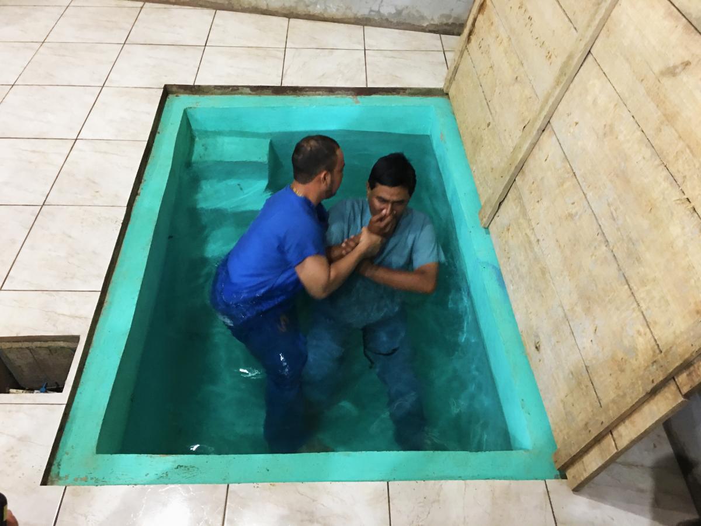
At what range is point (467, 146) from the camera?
2.59m

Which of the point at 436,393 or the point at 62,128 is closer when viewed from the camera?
the point at 436,393

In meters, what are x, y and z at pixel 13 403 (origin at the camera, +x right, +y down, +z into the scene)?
(-1.13, 0.47, 1.57)

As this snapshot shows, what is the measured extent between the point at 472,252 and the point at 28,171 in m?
2.21

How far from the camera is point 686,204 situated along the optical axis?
114 cm

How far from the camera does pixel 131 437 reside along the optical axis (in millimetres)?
1744

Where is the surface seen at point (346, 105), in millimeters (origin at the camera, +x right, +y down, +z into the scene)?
(-27, -970, 2865)

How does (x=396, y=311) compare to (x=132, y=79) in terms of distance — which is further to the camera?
(x=132, y=79)

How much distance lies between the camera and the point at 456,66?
279cm

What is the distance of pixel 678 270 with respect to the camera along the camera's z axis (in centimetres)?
115

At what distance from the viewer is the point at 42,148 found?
241 centimetres

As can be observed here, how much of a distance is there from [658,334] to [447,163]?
1661mm

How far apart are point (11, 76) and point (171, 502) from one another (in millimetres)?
2759

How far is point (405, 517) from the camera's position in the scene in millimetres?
1437

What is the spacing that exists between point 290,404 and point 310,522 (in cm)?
53

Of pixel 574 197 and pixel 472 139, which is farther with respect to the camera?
pixel 472 139

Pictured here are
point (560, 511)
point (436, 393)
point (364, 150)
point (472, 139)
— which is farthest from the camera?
point (364, 150)

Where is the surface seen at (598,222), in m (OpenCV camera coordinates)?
(0.78, -0.13, 1.46)

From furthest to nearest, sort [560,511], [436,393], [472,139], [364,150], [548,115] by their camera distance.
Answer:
[364,150], [472,139], [436,393], [548,115], [560,511]

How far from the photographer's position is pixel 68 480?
1.44 m

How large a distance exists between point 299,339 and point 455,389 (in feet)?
2.44

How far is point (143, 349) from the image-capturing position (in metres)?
1.94

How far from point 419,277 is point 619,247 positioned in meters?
0.79
